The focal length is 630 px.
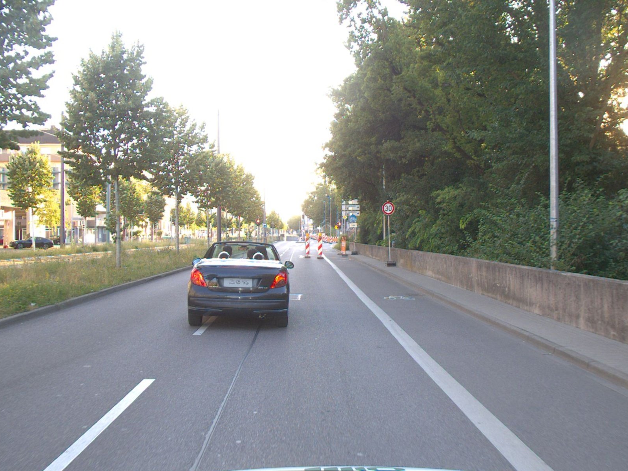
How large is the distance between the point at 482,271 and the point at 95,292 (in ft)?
30.1

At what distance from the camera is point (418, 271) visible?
954 inches

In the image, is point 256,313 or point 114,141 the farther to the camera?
point 114,141

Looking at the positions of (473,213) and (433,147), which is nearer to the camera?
(473,213)

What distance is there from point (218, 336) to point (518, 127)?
975 centimetres

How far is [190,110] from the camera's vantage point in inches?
1258

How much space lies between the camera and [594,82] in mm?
15040

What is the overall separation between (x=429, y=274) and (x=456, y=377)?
15.4 m

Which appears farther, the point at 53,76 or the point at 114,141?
the point at 114,141

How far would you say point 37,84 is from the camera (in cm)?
1109

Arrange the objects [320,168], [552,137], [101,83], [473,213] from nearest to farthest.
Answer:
[552,137] < [473,213] < [101,83] < [320,168]

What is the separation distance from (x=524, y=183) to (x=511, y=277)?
4523 mm

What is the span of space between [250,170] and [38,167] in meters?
23.7

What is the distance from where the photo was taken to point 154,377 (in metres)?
6.80

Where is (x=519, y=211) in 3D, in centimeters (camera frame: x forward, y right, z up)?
(1556, 505, 56)

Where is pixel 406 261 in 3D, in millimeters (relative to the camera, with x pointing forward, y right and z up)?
(27045, 3975, -1044)

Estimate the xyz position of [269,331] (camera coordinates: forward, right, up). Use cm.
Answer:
(1008, -70, -146)

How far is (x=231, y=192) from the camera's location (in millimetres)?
49500

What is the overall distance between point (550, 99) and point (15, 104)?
39.4 feet

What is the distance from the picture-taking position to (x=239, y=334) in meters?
9.74

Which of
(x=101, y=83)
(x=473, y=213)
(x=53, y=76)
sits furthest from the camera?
(x=101, y=83)

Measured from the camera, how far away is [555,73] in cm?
1267

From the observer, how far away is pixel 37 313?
1111 cm
